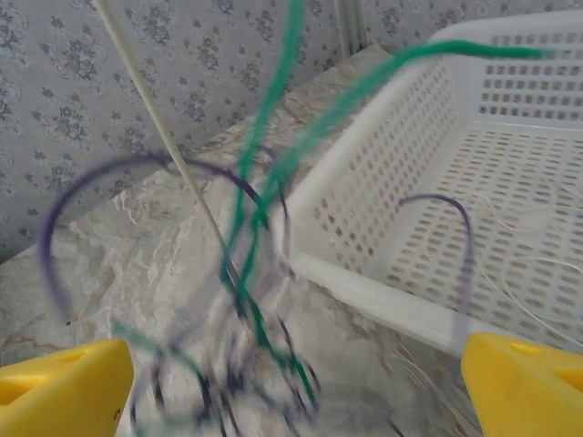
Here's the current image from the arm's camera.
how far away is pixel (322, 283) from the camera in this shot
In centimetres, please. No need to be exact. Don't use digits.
eighteen centimetres

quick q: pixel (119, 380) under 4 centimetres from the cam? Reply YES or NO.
NO

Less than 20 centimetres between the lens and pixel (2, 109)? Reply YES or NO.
NO

